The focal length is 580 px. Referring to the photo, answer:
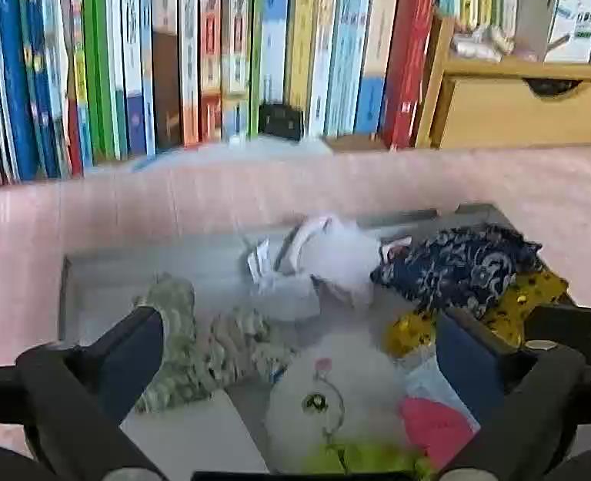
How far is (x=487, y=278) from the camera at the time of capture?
30.1 cm

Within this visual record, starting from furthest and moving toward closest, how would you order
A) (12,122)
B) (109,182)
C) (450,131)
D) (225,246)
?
(450,131), (109,182), (12,122), (225,246)

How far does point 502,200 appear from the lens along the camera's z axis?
46.4 cm

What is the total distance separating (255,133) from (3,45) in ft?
0.772

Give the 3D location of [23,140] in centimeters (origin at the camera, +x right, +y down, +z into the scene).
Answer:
(-21.6, -7.5, 41.5)

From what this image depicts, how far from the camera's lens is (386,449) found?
0.238 metres

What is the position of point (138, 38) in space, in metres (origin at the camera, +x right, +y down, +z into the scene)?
(-0.123, -0.155, 0.415)

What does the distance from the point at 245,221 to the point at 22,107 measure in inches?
7.63

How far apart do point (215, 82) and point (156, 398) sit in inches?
11.80

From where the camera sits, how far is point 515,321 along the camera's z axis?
302 millimetres

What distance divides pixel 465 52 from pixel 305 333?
295 millimetres

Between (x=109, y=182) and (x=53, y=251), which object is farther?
(x=109, y=182)

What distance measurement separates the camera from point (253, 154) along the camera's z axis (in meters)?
0.497

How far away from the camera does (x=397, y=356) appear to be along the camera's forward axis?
311 millimetres

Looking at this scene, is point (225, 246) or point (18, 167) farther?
point (18, 167)

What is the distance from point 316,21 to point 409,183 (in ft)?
0.513

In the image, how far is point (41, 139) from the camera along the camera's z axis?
0.424 metres

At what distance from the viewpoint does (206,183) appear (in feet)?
1.478

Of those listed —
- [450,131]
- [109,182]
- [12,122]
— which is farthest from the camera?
[450,131]

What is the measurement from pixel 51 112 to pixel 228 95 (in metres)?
0.150

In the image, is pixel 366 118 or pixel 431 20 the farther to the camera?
pixel 366 118

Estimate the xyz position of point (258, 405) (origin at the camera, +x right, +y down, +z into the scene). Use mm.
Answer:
(-18, 79, 268)

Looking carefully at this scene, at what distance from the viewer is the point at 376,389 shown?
10.80 inches
